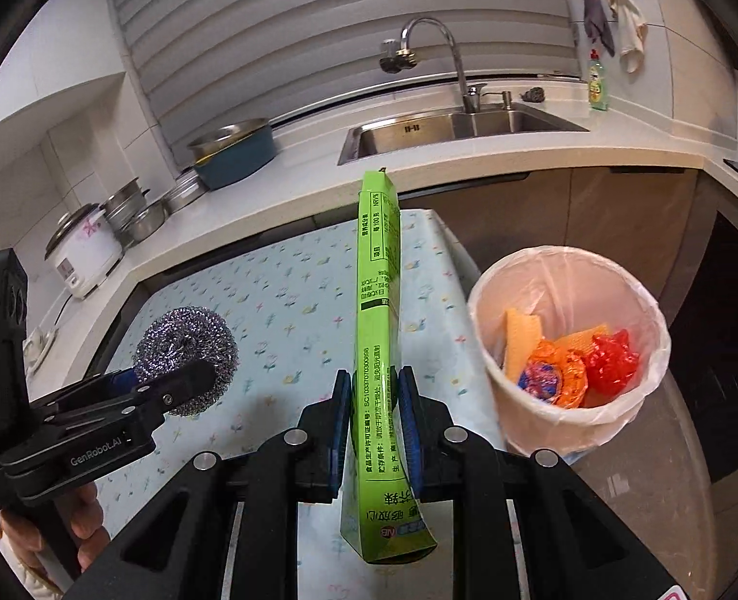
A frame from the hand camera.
What's the camera depth reading for the surface at column 244, row 306?
=> 412 millimeters
What's the camera depth reading for the surface at column 484, row 367?
=> 247 millimeters
What's the camera depth reading for the surface at column 160, row 207?
=> 758 millimeters
What's the camera depth reading for the surface at column 405, row 250?
=> 390 millimeters
